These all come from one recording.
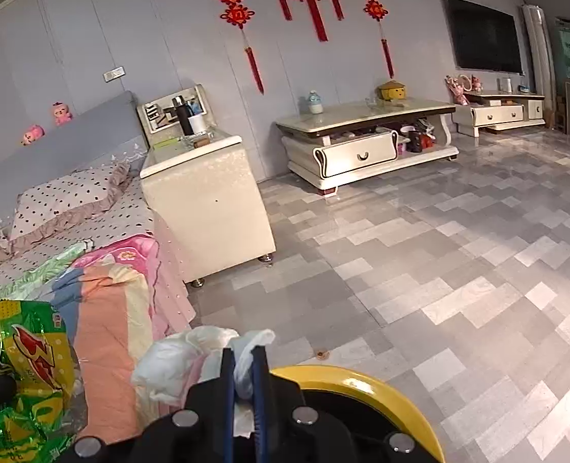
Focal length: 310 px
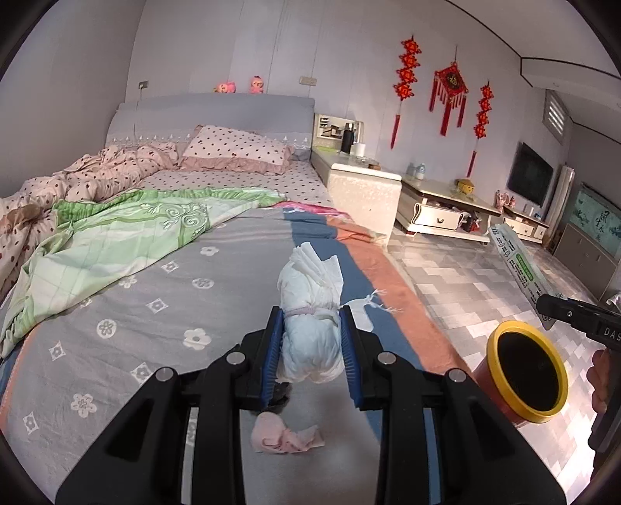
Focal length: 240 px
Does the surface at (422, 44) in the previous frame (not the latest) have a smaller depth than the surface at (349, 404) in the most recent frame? Nope
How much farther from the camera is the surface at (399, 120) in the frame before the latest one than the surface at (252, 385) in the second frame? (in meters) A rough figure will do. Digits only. 1.9
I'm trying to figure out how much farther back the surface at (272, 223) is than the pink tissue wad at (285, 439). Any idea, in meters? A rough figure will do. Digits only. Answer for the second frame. 0.5
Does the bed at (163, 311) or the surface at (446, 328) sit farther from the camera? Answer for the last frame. surface at (446, 328)
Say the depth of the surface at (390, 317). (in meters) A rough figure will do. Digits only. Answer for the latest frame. 0.4
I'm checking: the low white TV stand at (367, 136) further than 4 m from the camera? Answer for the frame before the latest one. Nope
